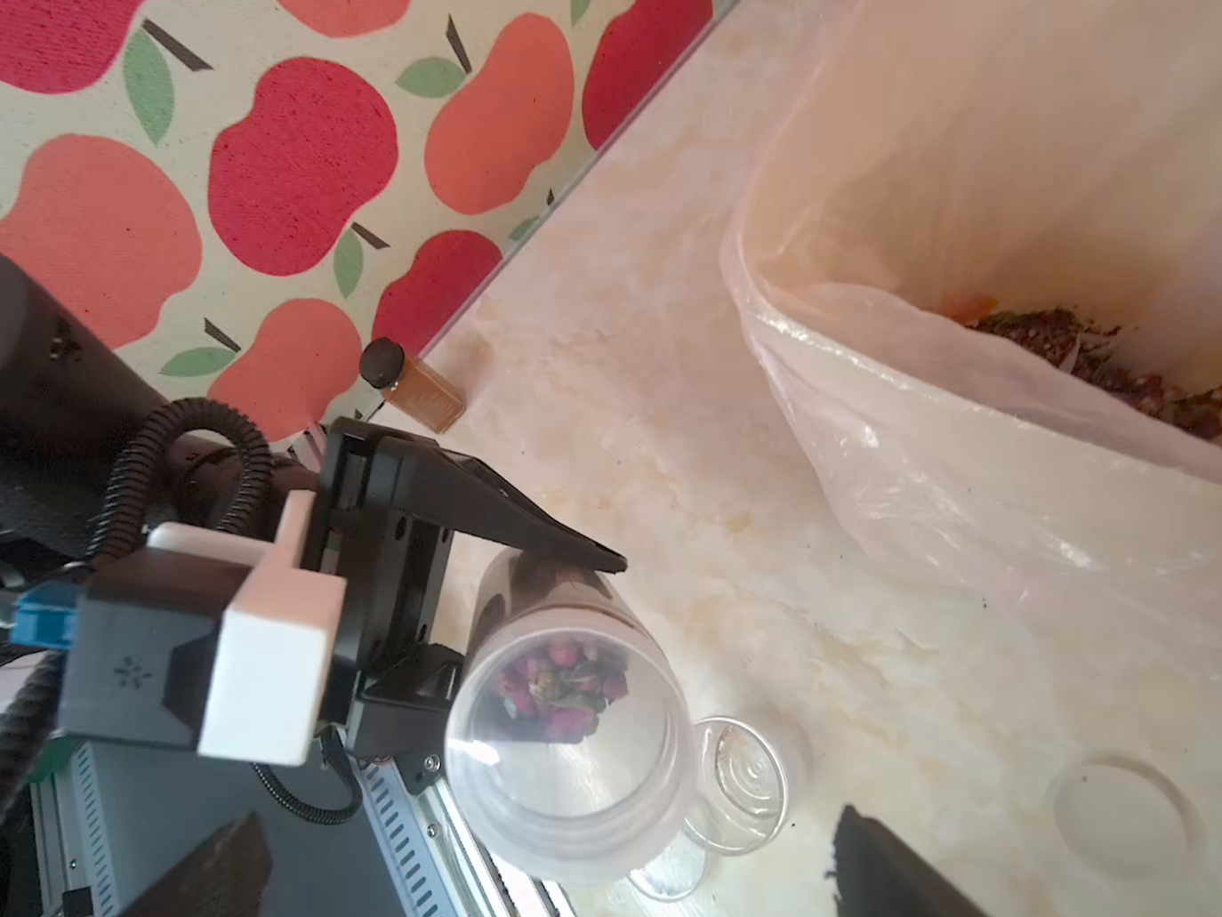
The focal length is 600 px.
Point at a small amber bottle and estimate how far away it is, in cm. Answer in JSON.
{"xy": [401, 375], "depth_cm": 54.5}
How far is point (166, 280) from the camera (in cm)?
53.1
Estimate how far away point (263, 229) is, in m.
0.547
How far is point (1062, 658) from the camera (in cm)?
35.5
